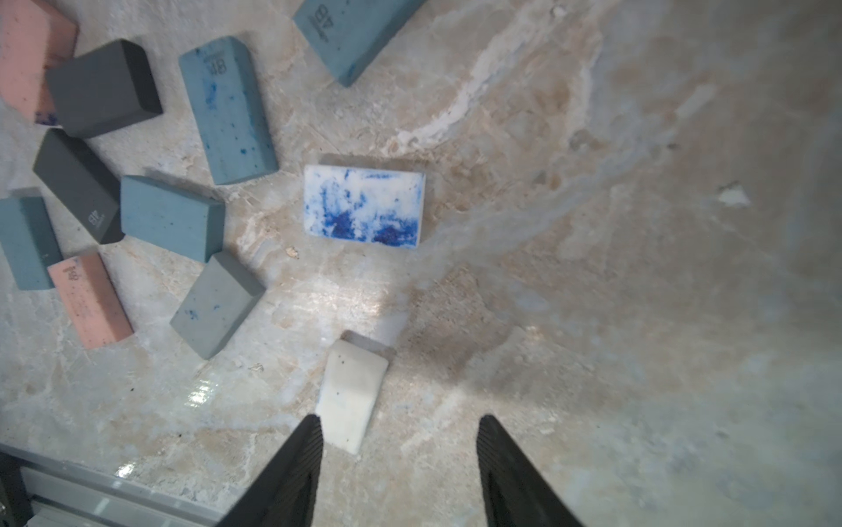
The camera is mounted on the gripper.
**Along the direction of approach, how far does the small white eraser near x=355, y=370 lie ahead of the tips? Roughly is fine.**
0.03m

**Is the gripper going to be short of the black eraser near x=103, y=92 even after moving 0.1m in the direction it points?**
Nope

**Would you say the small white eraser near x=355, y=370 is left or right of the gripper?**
Left

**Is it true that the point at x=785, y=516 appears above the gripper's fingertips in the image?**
Nope

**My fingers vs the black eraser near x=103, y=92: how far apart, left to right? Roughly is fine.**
0.12m to the left

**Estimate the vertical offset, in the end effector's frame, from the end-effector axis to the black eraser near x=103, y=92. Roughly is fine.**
0.09m up

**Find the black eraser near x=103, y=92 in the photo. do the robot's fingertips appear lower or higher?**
Lower

